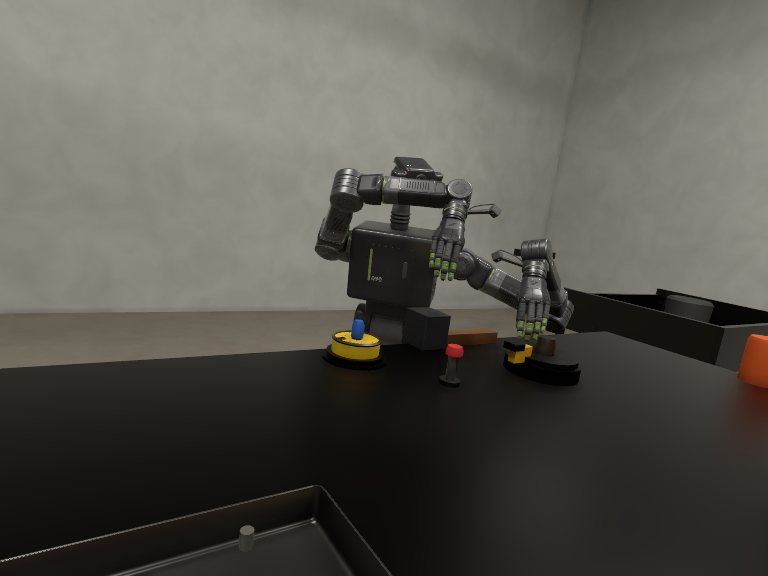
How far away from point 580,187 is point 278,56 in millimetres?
4297

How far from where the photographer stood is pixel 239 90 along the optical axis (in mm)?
4164

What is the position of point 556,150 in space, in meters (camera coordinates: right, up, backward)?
(2.452, 1.954, -6.623)

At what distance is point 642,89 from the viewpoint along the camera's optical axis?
18.770ft

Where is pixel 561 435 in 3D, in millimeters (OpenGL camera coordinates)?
(308, -256, -809)

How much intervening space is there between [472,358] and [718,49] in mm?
5848

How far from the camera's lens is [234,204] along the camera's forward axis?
435.5 cm

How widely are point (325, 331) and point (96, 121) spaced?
2504mm

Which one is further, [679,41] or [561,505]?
[679,41]

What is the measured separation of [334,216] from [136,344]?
103.07 inches

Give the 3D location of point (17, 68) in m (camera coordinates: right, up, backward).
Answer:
(-2.618, 1.568, -3.328)

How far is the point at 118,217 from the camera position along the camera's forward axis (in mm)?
3867

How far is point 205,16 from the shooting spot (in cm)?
389.5

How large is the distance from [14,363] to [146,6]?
9.273 feet

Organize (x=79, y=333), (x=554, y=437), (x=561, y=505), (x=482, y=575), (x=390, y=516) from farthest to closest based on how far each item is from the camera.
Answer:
(x=79, y=333) > (x=554, y=437) > (x=561, y=505) > (x=390, y=516) > (x=482, y=575)

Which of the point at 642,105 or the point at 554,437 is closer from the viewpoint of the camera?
the point at 554,437

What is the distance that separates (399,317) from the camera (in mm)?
1612

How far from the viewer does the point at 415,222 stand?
18.186 feet

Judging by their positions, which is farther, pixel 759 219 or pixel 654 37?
pixel 654 37

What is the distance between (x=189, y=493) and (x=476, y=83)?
5885 millimetres

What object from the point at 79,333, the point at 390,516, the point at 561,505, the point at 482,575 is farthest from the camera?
the point at 79,333

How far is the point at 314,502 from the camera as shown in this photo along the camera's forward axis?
0.501 meters

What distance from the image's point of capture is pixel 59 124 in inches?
138.78
